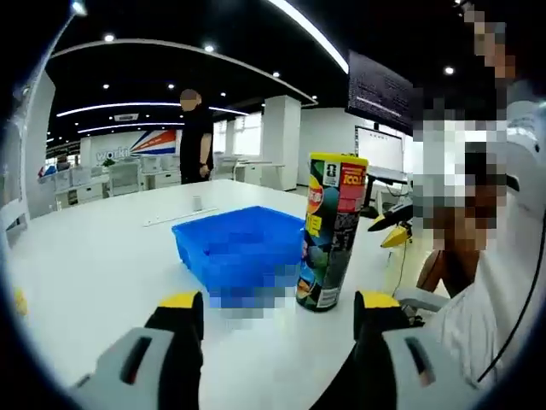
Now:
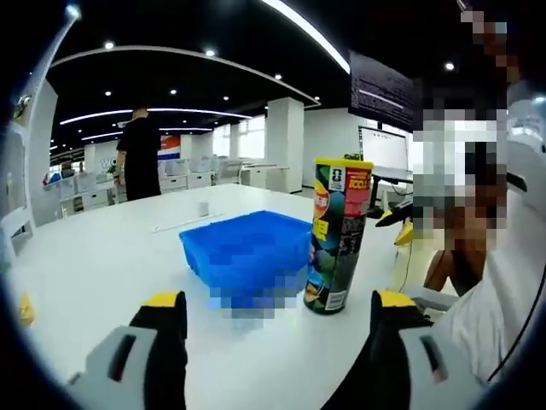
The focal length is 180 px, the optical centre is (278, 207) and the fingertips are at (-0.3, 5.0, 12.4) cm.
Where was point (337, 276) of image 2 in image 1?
[329, 273]
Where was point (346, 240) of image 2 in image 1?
[339, 236]
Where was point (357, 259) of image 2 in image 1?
[349, 256]
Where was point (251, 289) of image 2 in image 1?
[242, 286]
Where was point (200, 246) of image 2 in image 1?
[193, 240]
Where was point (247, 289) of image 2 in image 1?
[238, 286]
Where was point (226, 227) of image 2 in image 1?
[220, 222]
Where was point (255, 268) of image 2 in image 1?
[247, 264]
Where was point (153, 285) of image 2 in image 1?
[147, 280]
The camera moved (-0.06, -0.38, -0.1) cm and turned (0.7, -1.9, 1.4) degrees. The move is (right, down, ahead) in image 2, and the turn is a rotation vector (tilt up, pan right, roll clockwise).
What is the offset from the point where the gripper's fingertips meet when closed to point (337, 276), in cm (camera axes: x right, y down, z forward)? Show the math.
In image 1: (329, 273)
Lens distortion: small
Corrected for the turn = (329, 273) rotated by (-0.7, 1.9, -1.4) degrees = (337, 275)
Parallax in y = 275 - 276 = -1 px, too small to triangulate
Depth ~ 20.6 cm
Right of the camera ~ 7.4 cm
Down from the camera ~ 8.6 cm
Offset = (right, down, depth) - fingertips = (7.4, 8.6, 20.6) - (-0.3, 5.0, 12.4) = (7.7, 3.6, 8.2) cm
Would closing now pinch that exact spot? no
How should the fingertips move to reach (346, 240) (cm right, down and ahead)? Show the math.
In image 1: (339, 236)
Lens distortion: small
Corrected for the turn = (339, 236) rotated by (-0.7, 1.9, -1.4) degrees = (347, 237)
Parallax in y = 237 - 240 = -3 px, too small to triangulate
Depth ~ 19.2 cm
Right of the camera ~ 7.7 cm
Down from the camera ~ 3.7 cm
Offset = (right, down, depth) - fingertips = (7.7, 3.7, 19.2) - (-0.3, 5.0, 12.4) = (8.0, -1.3, 6.8) cm
Would closing now pinch that exact spot? no
